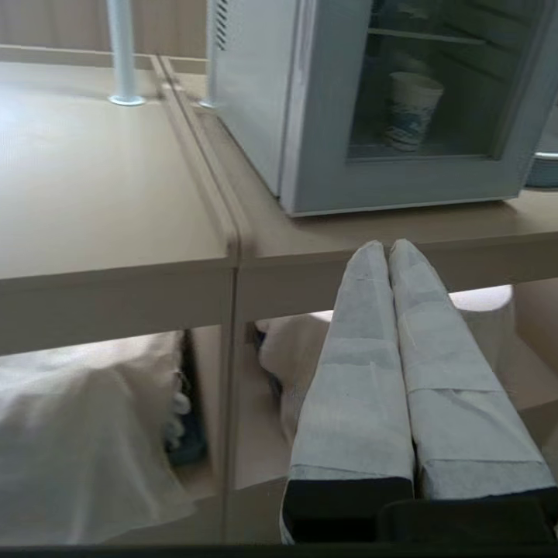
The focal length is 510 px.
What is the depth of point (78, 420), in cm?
74.9
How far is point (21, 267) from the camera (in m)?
0.48
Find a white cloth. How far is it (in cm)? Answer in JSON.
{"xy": [7, 452], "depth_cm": 72.0}
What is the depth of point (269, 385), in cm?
105.2
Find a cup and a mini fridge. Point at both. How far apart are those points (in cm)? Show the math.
Cup: pixel (417, 90), depth ≈ 68.0 cm
Mini fridge: pixel (386, 98), depth ≈ 71.5 cm
Offset across the image ≈ 3.9 cm
Depth offset = 71.5 - 68.0 = 3.5 cm
Distance = √(offset across the image² + depth offset²) = √(3.9² + 3.5²) = 5.2 cm
